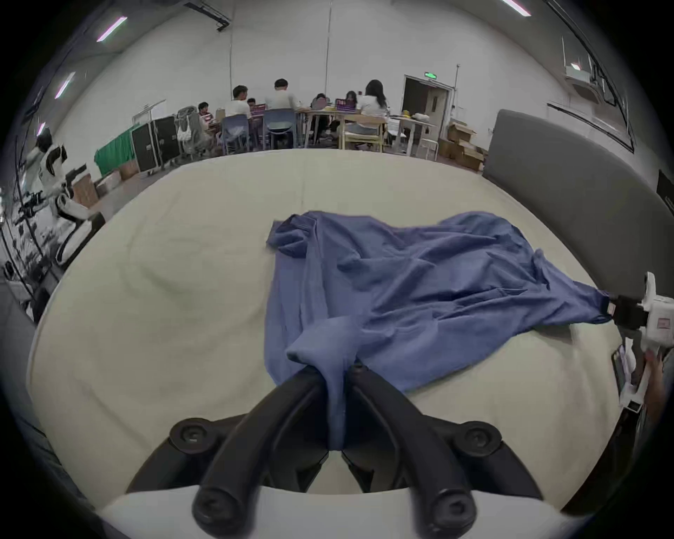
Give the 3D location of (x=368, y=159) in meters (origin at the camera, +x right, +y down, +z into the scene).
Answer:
(0.146, -0.524, 0.839)

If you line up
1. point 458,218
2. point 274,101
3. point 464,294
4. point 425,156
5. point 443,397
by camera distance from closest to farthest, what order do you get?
1. point 443,397
2. point 464,294
3. point 458,218
4. point 274,101
5. point 425,156

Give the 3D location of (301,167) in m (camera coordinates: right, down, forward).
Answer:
(-0.137, -0.391, 0.684)

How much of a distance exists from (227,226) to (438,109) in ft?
23.143

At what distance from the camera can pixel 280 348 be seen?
198 millimetres

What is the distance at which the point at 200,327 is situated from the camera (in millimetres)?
210

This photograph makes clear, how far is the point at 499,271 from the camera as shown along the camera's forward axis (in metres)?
0.271

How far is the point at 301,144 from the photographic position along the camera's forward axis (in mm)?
2977

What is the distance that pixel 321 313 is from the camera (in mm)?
215

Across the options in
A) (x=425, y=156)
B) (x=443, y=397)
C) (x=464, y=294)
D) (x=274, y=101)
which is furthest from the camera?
(x=425, y=156)

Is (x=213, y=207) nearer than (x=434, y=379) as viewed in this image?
No

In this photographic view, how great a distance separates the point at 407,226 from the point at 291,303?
0.295 meters

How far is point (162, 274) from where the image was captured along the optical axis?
267 mm

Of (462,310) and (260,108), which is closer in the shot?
(462,310)

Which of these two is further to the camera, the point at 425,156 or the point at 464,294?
the point at 425,156

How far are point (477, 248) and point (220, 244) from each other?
1.588 ft

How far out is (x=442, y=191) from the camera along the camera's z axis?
1.992ft

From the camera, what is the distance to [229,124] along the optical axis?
224.1 cm

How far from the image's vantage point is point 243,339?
0.207 meters

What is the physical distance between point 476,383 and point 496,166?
1319 millimetres

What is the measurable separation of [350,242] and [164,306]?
30.7cm

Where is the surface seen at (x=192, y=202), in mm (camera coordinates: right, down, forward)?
(-428, -201, 467)

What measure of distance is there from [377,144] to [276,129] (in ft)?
4.692
